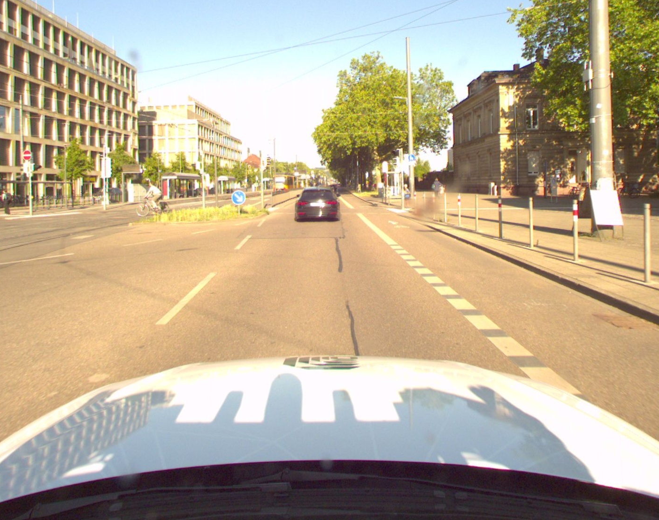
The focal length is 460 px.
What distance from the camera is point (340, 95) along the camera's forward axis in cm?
5779

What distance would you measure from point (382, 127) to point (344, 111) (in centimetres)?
502

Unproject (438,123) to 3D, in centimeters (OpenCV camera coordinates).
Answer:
(1449, -1791, 5891)

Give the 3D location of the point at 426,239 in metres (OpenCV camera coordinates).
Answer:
(2.67, -0.61, 12.78)

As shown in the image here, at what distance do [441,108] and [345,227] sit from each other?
45.9m

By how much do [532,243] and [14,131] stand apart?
2306 inches

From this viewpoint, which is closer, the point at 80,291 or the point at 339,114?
the point at 80,291

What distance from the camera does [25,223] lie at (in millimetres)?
20733

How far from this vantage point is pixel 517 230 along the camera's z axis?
1364 centimetres

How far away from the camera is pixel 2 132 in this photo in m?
47.8

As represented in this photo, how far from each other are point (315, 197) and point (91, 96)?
63977mm

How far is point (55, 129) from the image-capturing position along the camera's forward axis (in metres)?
56.9

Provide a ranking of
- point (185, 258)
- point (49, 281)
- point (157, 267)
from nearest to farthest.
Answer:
point (49, 281), point (157, 267), point (185, 258)

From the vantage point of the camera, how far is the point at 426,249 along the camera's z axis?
1089 cm

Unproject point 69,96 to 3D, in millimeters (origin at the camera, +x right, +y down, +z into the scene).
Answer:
(-36622, -22579, 60100)

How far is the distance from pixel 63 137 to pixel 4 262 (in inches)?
2375

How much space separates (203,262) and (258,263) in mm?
1188

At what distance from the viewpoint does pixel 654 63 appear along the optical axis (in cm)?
2567

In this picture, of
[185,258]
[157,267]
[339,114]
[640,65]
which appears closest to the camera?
[157,267]

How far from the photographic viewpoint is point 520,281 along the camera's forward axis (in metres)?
7.43

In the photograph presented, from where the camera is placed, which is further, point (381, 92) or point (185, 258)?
point (381, 92)

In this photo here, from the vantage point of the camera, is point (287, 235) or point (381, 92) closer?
point (287, 235)

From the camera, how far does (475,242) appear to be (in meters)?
11.6
